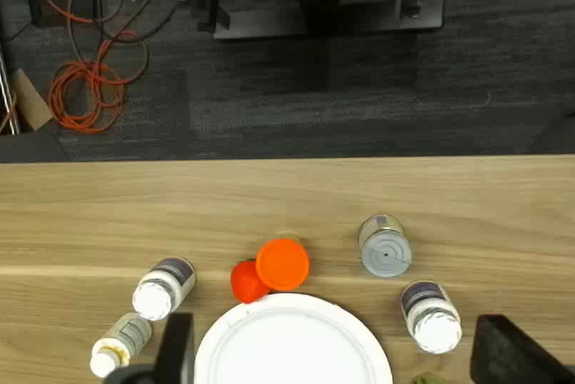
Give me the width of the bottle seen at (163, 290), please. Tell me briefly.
5cm or so.
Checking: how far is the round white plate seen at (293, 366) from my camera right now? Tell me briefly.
Roughly 59cm from the viewpoint.
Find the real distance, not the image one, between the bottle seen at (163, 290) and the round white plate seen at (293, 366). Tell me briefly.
Roughly 18cm.
